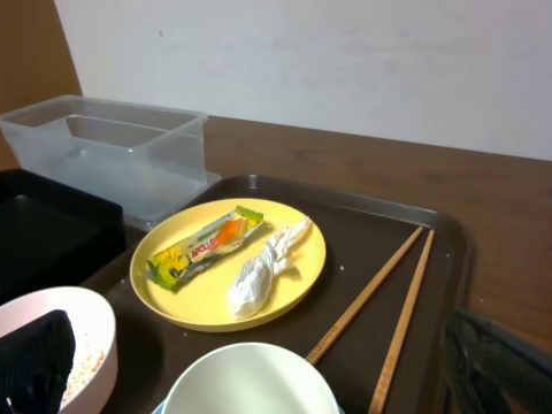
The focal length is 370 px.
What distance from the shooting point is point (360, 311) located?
0.310 m

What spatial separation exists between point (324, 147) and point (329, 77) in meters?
0.117

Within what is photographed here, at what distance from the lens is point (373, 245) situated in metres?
0.382

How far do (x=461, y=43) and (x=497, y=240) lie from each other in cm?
27.8

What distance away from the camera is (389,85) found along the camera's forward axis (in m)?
0.576

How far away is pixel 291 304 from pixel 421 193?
254 millimetres

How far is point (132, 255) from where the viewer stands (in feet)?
1.220

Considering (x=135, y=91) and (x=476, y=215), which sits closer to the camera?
(x=476, y=215)

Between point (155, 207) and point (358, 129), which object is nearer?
point (155, 207)

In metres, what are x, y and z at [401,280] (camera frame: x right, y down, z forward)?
(0.111, 0.065, 0.338)

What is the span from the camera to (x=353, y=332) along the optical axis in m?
0.293

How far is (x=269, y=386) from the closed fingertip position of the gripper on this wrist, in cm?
14.0

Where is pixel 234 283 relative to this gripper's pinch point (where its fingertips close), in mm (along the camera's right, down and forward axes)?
(-28, 28, 211)

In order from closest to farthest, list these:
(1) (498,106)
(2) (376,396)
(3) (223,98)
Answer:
(2) (376,396) → (1) (498,106) → (3) (223,98)

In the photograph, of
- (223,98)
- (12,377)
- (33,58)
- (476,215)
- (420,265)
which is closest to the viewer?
(12,377)

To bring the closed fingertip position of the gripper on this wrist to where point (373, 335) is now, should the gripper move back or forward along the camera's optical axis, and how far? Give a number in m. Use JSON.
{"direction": "forward", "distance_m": 0.195}

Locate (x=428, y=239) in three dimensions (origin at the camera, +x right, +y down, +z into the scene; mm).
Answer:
(150, 32, 380)

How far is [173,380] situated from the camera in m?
0.263

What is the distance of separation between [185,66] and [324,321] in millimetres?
627

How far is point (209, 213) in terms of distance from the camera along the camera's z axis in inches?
16.81

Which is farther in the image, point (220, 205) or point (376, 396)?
point (220, 205)

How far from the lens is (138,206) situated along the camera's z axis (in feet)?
1.393

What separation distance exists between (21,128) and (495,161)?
64.2cm

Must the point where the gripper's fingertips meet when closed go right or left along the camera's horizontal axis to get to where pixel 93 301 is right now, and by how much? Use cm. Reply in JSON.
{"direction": "left", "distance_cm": 13.1}

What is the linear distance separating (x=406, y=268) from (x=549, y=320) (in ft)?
0.354

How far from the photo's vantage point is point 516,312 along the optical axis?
309 millimetres

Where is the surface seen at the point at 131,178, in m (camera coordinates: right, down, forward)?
(-0.159, -0.031, 0.400)
